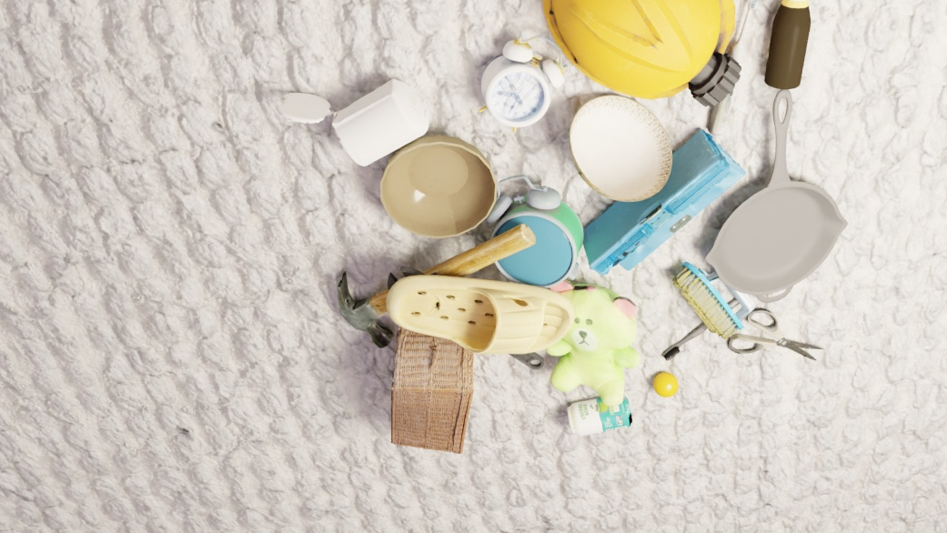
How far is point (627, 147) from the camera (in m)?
1.053
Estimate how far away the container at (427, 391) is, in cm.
123.9
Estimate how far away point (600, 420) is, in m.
1.339
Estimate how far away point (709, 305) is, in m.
1.220
